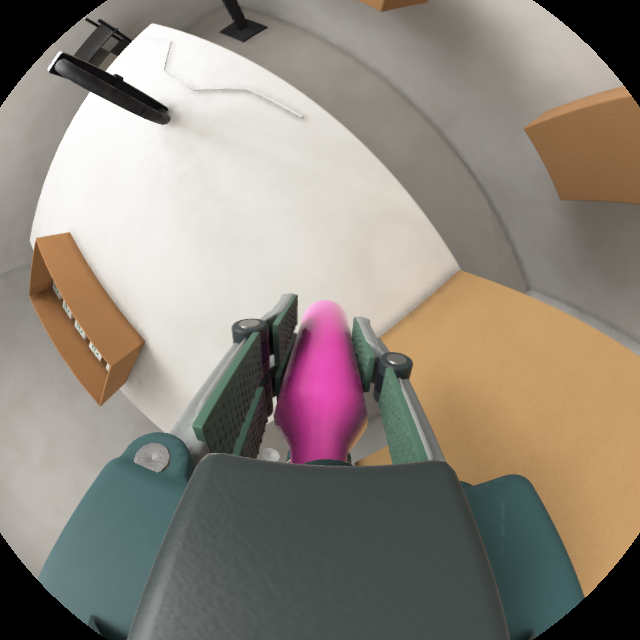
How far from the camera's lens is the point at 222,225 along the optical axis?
592mm

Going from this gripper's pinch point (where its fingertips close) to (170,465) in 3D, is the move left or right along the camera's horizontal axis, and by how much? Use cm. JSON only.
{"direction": "left", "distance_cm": 3.7}

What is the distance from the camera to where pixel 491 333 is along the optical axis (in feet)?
1.181

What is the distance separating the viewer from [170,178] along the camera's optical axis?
532mm

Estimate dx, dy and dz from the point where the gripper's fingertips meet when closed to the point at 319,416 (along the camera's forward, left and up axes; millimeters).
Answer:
(-83, 4, -24)

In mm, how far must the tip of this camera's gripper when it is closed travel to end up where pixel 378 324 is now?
537

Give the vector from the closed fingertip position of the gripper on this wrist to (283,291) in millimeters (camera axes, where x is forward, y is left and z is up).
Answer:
(483, 108, 98)

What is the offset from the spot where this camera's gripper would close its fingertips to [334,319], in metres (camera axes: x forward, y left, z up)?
(0.011, -0.008, 0.017)

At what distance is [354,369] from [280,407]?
48 millimetres

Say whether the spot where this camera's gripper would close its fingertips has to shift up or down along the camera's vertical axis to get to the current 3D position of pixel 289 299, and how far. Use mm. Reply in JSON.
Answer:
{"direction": "up", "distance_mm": 32}

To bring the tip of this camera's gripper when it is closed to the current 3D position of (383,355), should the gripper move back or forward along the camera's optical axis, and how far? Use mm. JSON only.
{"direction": "back", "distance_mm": 46}

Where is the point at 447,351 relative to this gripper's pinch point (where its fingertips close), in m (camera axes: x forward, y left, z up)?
(0.253, -0.261, -0.049)

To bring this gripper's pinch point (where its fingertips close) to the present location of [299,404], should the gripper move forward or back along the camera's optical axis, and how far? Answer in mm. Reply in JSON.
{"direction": "back", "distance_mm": 78}

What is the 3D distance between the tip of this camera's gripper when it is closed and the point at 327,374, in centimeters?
6.6

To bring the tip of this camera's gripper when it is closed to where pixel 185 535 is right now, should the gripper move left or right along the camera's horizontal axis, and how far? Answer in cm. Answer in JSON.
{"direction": "left", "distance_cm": 1.5}

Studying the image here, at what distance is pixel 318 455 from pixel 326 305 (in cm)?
15.5

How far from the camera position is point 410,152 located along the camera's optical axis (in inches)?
42.31

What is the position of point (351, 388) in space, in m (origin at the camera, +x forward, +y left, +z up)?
(0.106, -0.015, -0.033)

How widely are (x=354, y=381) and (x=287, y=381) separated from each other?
1.36 inches

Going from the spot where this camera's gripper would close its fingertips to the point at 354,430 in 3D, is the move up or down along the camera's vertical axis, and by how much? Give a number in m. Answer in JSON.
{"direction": "down", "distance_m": 0.033}
